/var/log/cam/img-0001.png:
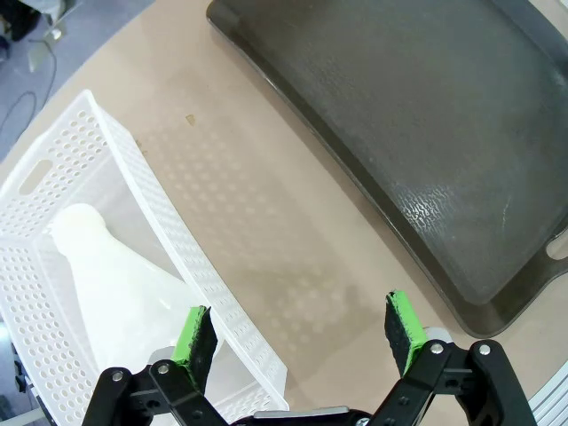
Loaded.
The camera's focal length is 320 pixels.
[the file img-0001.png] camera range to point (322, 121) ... 0.259 m
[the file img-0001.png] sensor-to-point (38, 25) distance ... 1.553 m
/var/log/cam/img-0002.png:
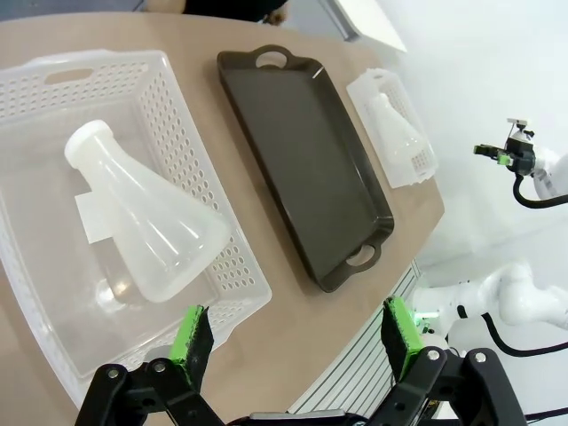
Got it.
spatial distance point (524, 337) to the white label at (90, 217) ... 2.107 m
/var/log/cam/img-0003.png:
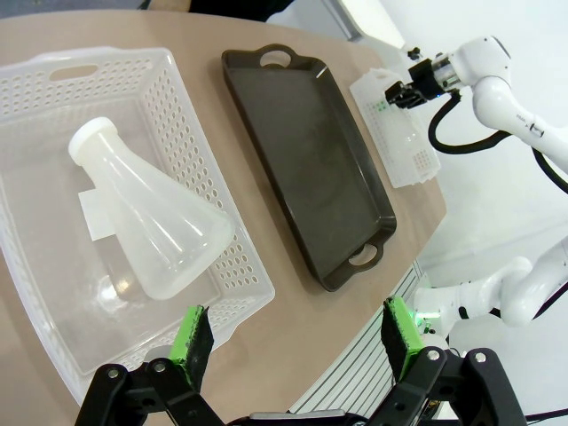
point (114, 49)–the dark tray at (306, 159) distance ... 0.347 m
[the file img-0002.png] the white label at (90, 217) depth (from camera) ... 0.278 m
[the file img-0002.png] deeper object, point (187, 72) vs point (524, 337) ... point (524, 337)
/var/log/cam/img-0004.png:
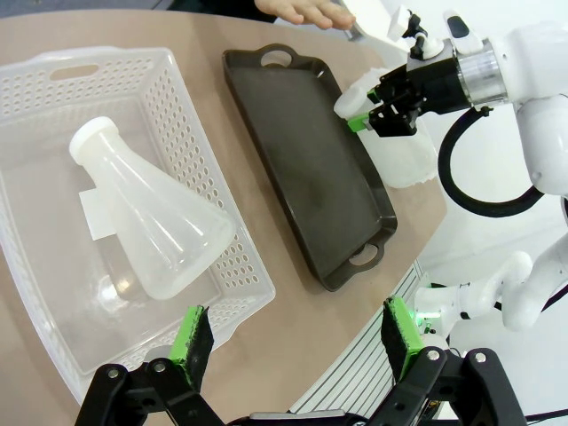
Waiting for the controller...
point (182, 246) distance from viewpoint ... 0.259 m
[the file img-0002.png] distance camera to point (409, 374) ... 0.081 m
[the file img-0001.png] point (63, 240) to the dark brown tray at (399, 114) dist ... 0.309 m
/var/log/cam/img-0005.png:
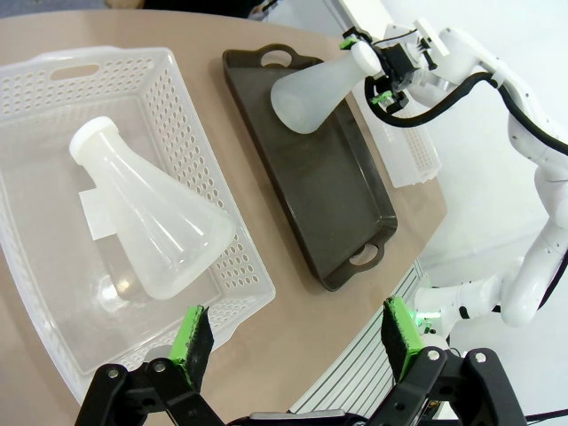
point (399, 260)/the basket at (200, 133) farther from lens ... point (399, 260)
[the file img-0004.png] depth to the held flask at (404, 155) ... 0.684 m
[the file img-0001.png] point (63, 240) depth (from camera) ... 0.233 m
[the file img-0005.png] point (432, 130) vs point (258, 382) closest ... point (258, 382)
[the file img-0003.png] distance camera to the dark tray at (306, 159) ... 0.525 m
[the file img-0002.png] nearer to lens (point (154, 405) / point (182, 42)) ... point (154, 405)
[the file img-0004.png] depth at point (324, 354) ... 0.441 m
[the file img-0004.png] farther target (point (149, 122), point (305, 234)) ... point (305, 234)
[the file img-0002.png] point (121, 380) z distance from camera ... 0.082 m
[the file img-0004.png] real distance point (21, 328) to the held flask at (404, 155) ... 0.737 m
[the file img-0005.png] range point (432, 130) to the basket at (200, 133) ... 1.606 m
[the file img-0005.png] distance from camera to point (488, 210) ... 1.549 m
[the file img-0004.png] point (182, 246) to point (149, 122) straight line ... 0.175 m
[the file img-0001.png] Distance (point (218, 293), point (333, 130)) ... 0.157 m
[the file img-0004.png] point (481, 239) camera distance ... 1.625 m
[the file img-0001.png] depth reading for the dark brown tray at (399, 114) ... 0.250 m
